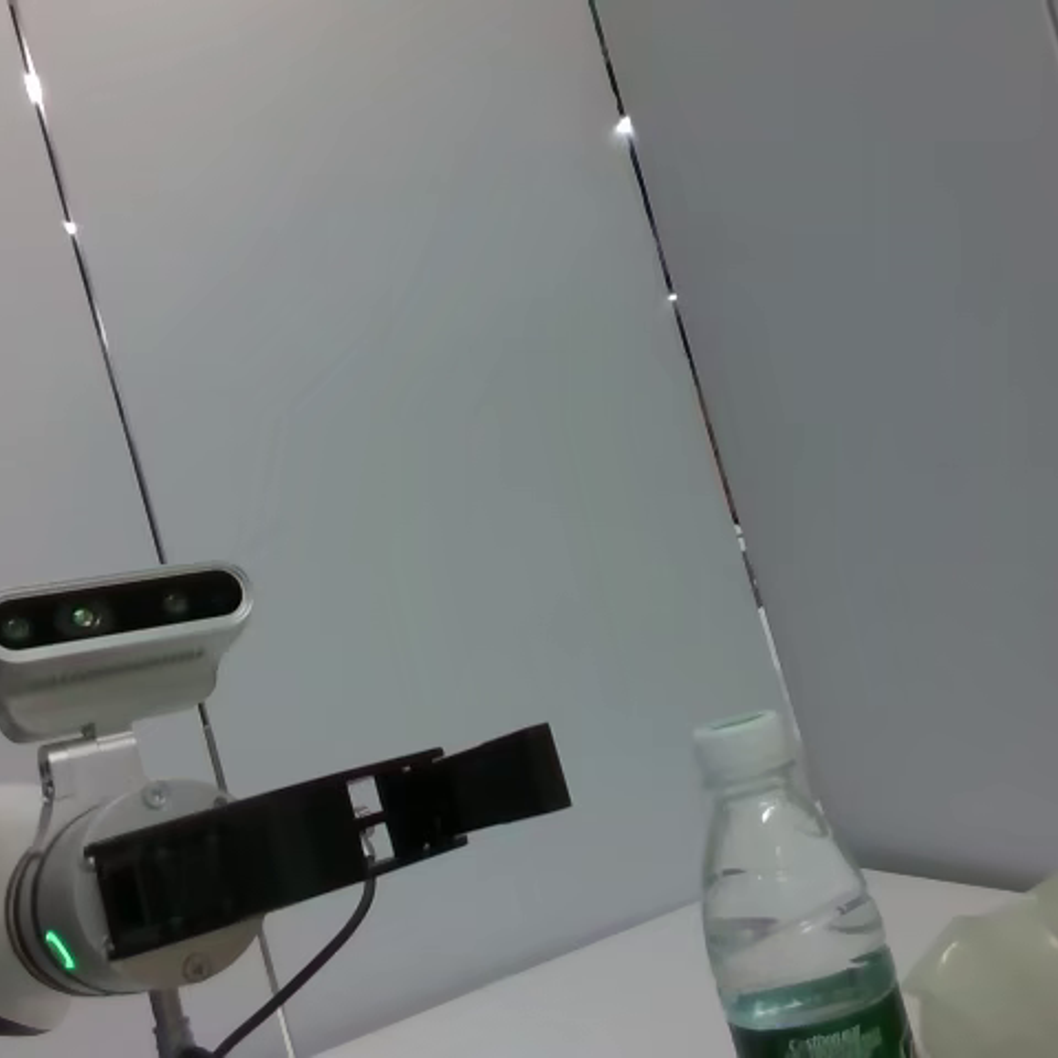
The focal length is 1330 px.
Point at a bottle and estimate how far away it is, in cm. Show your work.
Location: (803, 964)
Edges: (703, 920), (860, 876)
Apparent size = √((860 - 703)² + (920 - 876)²) = 163 px
Real size ≈ 5.4 cm
Depth = focal length × real size / apparent size = 1330 × 5.4 / 163 = 44.1 cm
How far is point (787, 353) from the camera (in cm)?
87.1
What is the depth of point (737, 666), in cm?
97.1
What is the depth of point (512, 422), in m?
0.933
